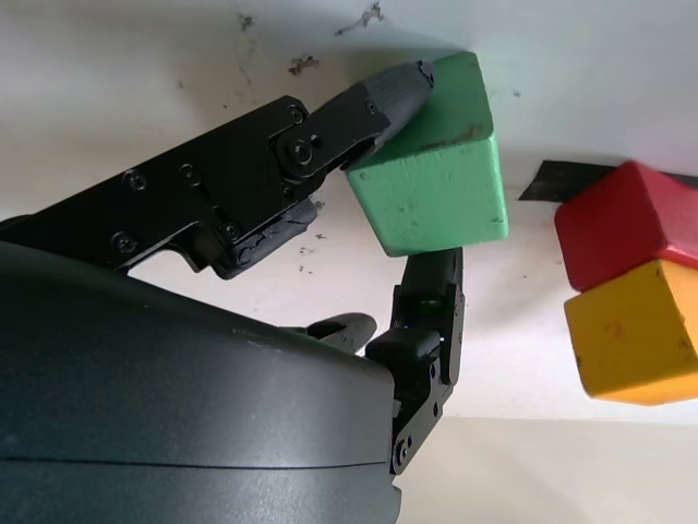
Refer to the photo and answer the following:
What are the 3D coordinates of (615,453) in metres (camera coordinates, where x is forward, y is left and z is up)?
(0.922, -0.559, -0.415)

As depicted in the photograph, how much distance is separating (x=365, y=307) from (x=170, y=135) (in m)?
0.190

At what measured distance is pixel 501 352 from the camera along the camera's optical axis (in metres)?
0.425

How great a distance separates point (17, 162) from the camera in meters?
0.195

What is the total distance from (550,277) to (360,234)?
0.137 metres

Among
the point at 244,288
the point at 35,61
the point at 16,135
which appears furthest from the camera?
the point at 244,288

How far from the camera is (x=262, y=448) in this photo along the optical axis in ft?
0.216

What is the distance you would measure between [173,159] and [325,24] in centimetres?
8.6

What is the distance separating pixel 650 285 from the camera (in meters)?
0.169

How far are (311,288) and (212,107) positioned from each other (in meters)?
0.158

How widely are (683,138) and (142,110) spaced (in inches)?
8.78

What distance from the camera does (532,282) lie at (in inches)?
11.55

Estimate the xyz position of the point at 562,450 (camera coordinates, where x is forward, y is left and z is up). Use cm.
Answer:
(92.5, -44.4, -40.8)

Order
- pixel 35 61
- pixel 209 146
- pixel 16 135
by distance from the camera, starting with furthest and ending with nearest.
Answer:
pixel 16 135 → pixel 35 61 → pixel 209 146

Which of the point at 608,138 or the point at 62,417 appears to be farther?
the point at 608,138

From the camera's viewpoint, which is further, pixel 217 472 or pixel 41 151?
pixel 41 151

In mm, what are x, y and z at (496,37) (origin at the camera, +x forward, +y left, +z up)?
(142, -46, 75)

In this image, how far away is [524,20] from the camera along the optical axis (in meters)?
0.137

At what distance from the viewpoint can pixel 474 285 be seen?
0.975 ft

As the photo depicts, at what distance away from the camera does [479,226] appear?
132 millimetres

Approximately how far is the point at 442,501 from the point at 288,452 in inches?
36.05

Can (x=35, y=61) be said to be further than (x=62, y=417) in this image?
Yes

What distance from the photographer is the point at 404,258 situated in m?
0.265
